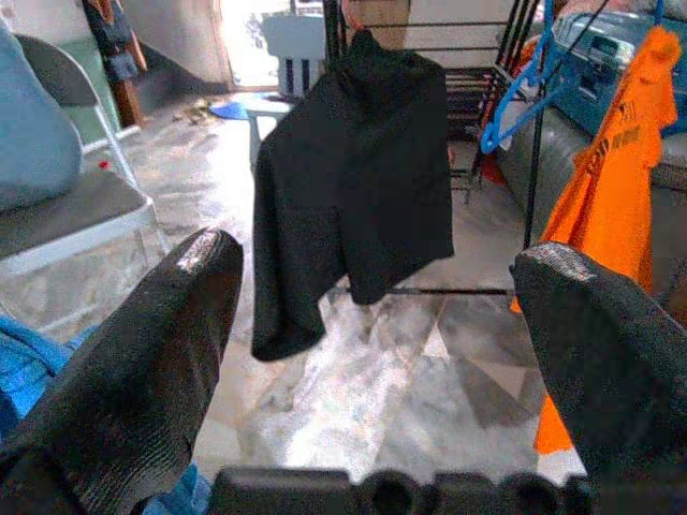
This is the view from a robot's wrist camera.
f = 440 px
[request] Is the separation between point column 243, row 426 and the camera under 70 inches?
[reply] yes
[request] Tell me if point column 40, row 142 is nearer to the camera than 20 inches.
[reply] no
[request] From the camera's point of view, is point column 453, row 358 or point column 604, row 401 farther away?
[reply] point column 453, row 358
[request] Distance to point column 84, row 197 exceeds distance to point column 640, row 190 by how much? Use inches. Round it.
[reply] around 14 inches
